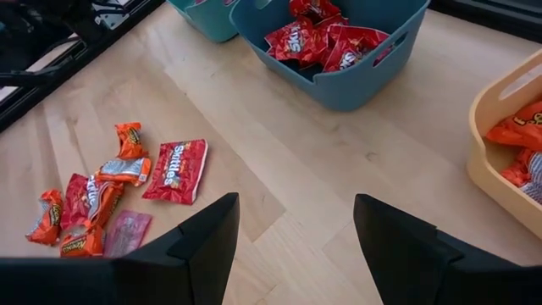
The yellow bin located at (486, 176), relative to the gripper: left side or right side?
right
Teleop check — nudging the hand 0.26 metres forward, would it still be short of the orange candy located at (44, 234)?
No
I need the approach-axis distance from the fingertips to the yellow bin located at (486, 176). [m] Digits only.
0.083
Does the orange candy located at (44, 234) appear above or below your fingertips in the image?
Below
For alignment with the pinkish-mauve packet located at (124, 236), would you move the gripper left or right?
left
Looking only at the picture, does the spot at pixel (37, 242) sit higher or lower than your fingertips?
Lower
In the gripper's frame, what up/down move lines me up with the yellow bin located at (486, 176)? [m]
down: 0.029
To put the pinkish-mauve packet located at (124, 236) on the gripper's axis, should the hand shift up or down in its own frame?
down
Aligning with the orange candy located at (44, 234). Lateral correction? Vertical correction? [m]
left: 0.307, down: 0.165
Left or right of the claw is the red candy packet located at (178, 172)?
left
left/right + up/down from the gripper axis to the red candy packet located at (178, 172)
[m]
left: 0.127, down: 0.084
